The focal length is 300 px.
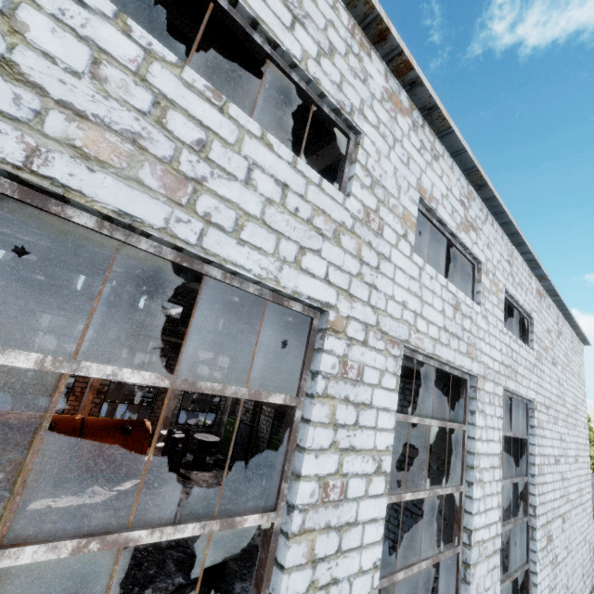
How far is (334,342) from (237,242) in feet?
5.12

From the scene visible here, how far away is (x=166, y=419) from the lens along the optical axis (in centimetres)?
1847

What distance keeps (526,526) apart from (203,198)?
11254 mm

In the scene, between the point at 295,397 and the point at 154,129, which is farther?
the point at 295,397

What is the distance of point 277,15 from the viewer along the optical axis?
10.5 ft

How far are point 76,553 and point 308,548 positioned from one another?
201 cm

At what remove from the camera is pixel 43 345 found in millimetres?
30312

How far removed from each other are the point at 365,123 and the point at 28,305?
17.8m

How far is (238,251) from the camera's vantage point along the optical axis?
265 cm

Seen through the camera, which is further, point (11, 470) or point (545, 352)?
point (545, 352)

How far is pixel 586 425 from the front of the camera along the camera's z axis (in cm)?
1454

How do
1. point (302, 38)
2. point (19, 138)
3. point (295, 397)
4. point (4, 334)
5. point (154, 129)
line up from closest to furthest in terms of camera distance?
point (19, 138) < point (154, 129) < point (295, 397) < point (302, 38) < point (4, 334)

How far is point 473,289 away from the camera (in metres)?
6.57

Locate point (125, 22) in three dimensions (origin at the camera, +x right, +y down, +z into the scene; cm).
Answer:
(-126, -202, 218)

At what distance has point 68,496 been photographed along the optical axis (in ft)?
36.0

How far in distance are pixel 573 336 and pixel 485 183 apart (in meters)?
12.5

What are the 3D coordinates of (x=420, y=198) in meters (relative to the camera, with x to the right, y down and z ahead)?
(2.11, -1.68, 5.05)

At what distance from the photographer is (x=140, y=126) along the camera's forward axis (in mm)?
2195

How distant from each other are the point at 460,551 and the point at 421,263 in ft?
17.0

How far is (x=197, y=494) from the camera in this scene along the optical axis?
1334cm

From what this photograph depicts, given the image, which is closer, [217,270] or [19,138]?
[19,138]

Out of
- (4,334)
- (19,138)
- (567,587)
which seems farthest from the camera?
(4,334)

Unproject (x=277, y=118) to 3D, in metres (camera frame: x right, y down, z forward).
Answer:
(-0.39, -3.70, 6.15)
